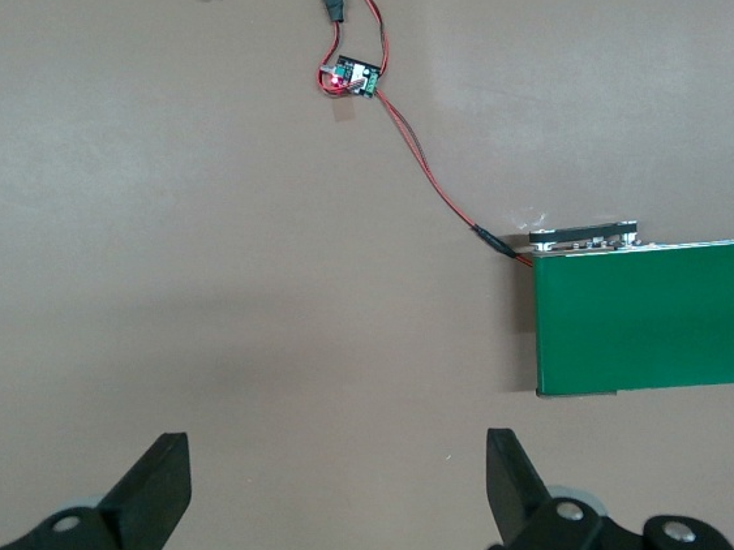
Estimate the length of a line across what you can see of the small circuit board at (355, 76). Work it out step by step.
True size ~ 4.9 cm
Edge pixels: (334, 70), (376, 83)
Size in the image = sqrt((376 - 334)**2 + (83 - 70)**2) = 44 px
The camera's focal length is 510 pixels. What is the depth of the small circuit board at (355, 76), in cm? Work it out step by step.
Depth = focal length * true size / size in the image = 510 * 4.9 / 44 = 56.8 cm
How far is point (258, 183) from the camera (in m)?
0.59
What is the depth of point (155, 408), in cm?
62.5
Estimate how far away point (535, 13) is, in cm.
55.4
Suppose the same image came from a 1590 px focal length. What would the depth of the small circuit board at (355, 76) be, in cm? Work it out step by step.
Depth = focal length * true size / size in the image = 1590 * 4.9 / 44 = 177.1 cm
